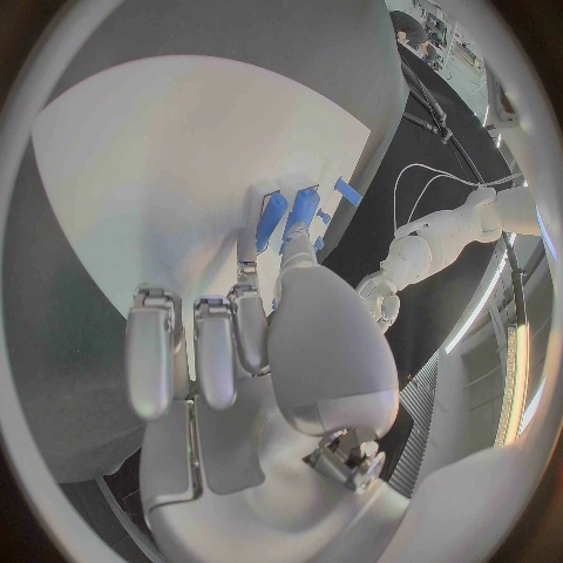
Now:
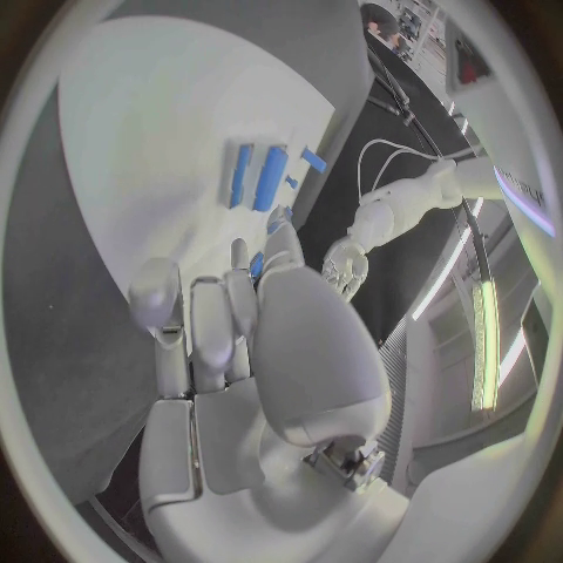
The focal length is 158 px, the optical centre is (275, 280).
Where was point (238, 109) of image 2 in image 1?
[261, 153]
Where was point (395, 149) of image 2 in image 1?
[434, 174]
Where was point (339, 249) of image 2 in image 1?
[370, 284]
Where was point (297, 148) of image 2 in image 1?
[330, 180]
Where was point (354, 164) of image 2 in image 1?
[390, 192]
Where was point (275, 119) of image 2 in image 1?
[304, 156]
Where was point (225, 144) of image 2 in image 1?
[248, 194]
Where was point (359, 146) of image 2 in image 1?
[395, 171]
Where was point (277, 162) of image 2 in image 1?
[307, 203]
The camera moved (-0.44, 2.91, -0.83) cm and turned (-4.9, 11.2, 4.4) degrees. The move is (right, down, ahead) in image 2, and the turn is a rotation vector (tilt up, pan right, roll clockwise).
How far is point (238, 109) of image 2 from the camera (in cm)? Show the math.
In image 1: (261, 153)
Lens distortion: too large to triangulate
Depth by eye ≈ 9.1 cm
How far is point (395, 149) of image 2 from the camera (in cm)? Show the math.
In image 1: (434, 174)
Lens distortion: too large to triangulate
Depth by eye ≈ 47.9 cm
